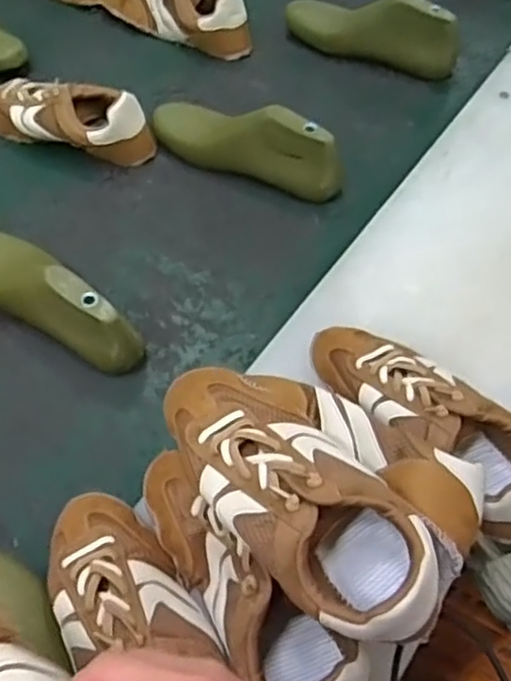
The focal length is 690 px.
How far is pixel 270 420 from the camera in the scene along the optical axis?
1.554ft

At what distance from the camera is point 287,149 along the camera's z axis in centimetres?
78.3

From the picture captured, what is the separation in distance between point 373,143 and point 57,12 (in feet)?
1.773

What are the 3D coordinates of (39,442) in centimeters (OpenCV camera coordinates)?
(-20.2, 9.6, 64.7)

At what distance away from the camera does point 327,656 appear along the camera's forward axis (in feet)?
1.572

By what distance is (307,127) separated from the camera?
0.770 m

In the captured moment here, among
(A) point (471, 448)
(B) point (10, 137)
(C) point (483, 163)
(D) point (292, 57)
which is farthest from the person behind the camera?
(D) point (292, 57)

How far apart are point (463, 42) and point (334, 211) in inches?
16.55

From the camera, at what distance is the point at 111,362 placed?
0.666 meters

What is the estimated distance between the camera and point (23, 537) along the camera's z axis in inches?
23.21

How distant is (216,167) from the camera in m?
0.844

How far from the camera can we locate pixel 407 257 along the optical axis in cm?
71.6

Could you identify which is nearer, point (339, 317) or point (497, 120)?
point (339, 317)

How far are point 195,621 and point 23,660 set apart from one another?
0.529 feet

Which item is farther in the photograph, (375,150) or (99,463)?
(375,150)

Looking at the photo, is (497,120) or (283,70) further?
(283,70)

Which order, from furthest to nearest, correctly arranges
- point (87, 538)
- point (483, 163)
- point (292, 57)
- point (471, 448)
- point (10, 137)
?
point (292, 57) → point (10, 137) → point (483, 163) → point (471, 448) → point (87, 538)

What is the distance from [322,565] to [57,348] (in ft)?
1.237

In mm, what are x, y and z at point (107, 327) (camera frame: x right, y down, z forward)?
(-136, -11, 641)

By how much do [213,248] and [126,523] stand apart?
0.372 metres

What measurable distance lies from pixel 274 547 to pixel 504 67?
0.745 metres

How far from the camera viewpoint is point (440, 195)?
0.767 m

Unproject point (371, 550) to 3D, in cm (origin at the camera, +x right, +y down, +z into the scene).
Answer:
(7.7, 14.0, 44.8)
